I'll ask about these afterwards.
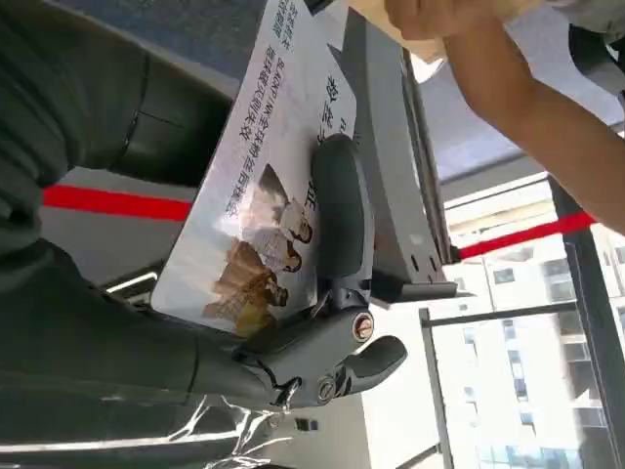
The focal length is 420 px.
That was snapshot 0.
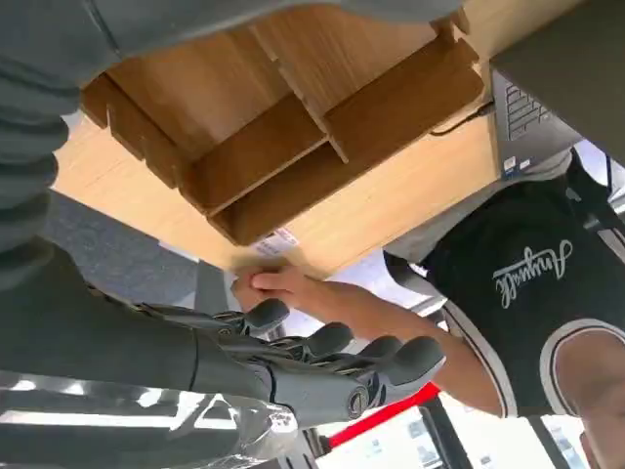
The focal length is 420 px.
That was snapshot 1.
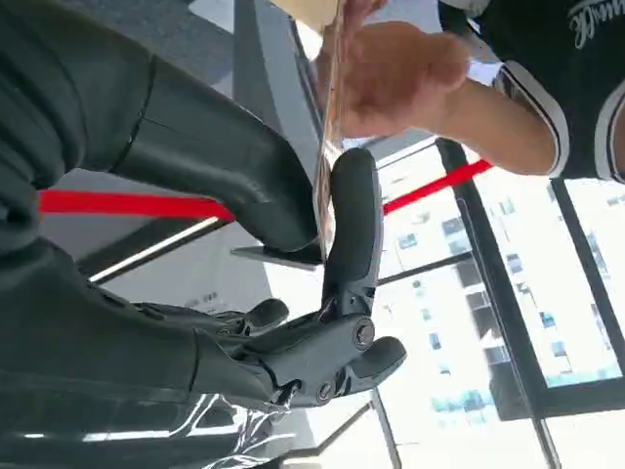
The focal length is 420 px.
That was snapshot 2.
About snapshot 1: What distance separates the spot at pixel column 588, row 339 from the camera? around 70.4 cm
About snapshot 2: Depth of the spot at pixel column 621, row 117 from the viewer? around 65.1 cm
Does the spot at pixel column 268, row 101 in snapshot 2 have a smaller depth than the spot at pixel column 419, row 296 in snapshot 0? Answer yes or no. no
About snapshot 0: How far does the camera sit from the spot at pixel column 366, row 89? around 131.1 cm
